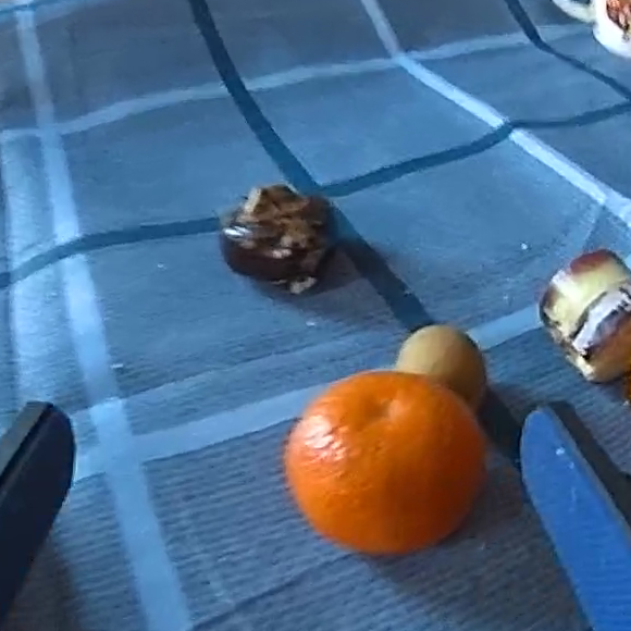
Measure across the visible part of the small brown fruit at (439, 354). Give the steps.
Actual span ≈ 2.6 cm
Endpoints: (407, 338), (487, 380)
Span in the image = √((487 − 407)² + (380 − 338)²) = 90 px
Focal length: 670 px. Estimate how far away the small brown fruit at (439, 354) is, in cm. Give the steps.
Depth = focal length × actual span / span in the image = 670 × 2.6 / 90 = 19.4 cm
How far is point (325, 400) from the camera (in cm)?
15.6
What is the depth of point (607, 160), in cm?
28.8
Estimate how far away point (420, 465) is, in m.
0.139
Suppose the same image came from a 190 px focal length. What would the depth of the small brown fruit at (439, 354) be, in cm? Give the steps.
Depth = focal length × actual span / span in the image = 190 × 2.6 / 90 = 5.5 cm
